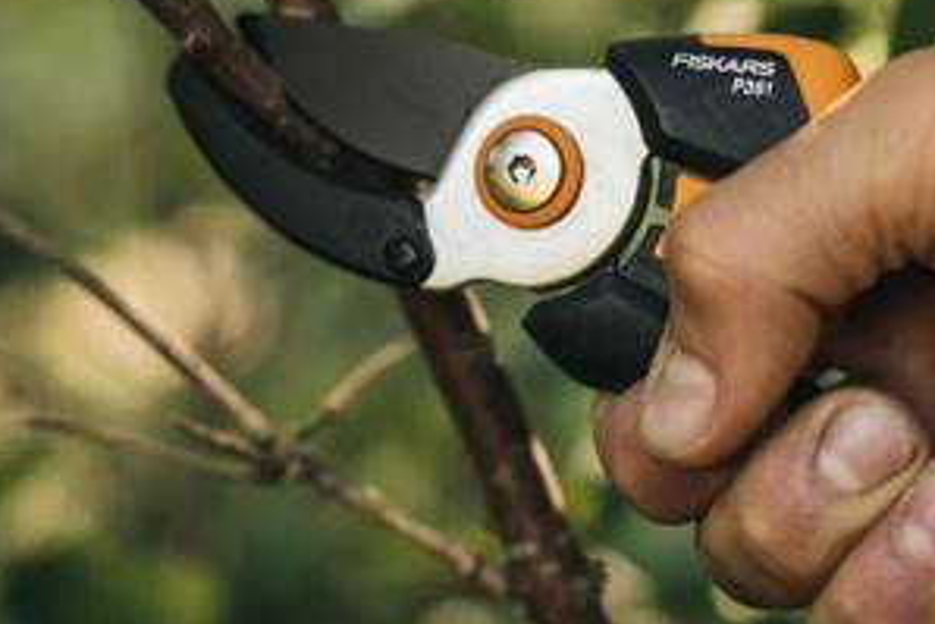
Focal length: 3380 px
Could you estimate how far the pruning shears near <603, 271> is from the camera? Tell me briefly. The z-distance from the camera to the pruning shears near <603, 271> is 529 mm.
I want to know how far the orange pivot bolt near <528, 170> is from the camera. Tell me briefly. The z-distance from the camera to the orange pivot bolt near <528, 170> is 527 mm.
Kindly provide the distance between the pruning shears near <603, 271> and the orange pivot bolt near <528, 170>. Tell me briefly. From the pruning shears near <603, 271> to the orange pivot bolt near <528, 170> it is 20 mm.
From this vantage point, how far off is pixel <861, 174>? Tell me briefly. Measured from the camera, pixel <861, 174> is 503 mm away.
How far is pixel <804, 264> from pixel <622, 189>? Tell me briefly. In the real scene, pixel <804, 264> and pixel <622, 189> are separated by 35 mm, point to point.
